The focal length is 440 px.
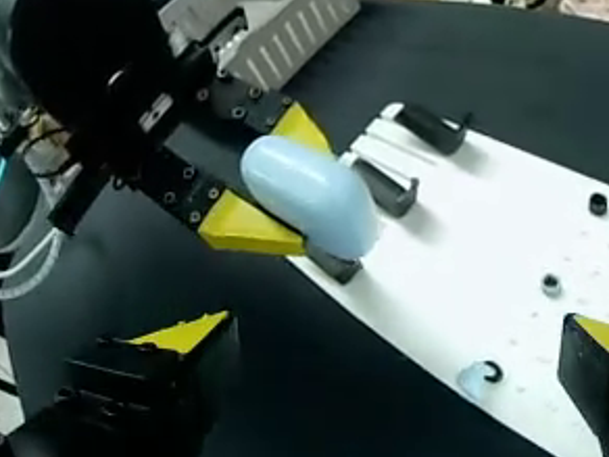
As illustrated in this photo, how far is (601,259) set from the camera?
0.212 metres

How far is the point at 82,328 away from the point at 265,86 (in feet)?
1.129

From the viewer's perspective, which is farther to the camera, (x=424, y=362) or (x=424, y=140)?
(x=424, y=140)

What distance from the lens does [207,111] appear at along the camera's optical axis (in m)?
0.189

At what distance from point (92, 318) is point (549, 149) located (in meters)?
0.473

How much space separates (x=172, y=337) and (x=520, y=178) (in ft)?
0.821

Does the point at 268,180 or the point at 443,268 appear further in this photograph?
the point at 443,268

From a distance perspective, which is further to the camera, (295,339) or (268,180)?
(295,339)

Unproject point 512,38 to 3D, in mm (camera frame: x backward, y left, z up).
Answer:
(-347, -189, 175)

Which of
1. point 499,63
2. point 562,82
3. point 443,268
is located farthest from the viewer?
point 499,63

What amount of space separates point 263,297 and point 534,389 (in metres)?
0.207

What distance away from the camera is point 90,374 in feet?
0.238

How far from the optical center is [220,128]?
0.630ft

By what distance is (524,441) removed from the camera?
19.7cm

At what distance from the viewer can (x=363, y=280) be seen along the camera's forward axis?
29.4cm

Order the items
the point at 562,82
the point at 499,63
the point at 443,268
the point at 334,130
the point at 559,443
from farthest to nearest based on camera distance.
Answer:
the point at 334,130 > the point at 499,63 > the point at 562,82 > the point at 443,268 > the point at 559,443

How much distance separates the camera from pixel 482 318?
9.36 inches

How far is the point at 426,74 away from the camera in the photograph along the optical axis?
0.376 metres

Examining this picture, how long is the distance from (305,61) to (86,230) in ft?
1.198

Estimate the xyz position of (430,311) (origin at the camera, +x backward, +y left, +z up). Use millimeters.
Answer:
(-258, -75, -52)

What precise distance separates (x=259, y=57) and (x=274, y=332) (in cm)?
28.4

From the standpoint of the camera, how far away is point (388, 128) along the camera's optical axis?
352mm

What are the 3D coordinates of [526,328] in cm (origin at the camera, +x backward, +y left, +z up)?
(-22.1, -12.1, -6.0)
